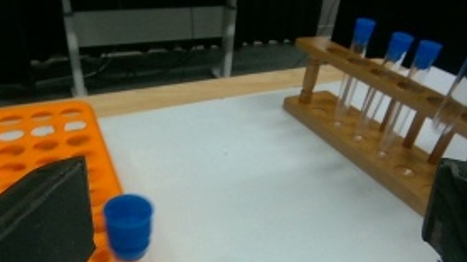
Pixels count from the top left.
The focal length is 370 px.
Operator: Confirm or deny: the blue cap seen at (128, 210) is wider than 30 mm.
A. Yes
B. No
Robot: B
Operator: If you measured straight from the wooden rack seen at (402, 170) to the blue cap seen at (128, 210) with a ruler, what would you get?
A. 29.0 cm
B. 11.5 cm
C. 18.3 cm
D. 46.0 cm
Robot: A
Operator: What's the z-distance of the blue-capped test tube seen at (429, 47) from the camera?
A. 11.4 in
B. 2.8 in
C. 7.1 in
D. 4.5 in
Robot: A
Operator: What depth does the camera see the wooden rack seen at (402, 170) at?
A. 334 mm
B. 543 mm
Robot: A
